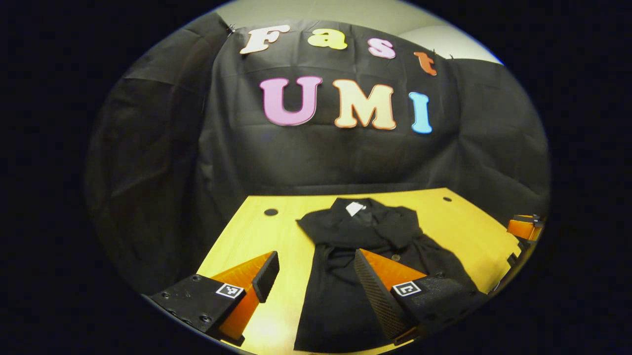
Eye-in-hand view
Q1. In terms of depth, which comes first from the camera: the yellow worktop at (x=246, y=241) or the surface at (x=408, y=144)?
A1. yellow worktop at (x=246, y=241)

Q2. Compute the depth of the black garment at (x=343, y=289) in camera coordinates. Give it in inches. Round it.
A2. 9

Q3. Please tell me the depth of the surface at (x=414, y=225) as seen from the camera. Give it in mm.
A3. 341

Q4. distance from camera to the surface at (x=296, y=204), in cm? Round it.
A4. 58

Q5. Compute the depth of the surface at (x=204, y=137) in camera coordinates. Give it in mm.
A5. 620

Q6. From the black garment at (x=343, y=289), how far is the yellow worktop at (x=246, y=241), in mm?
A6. 280

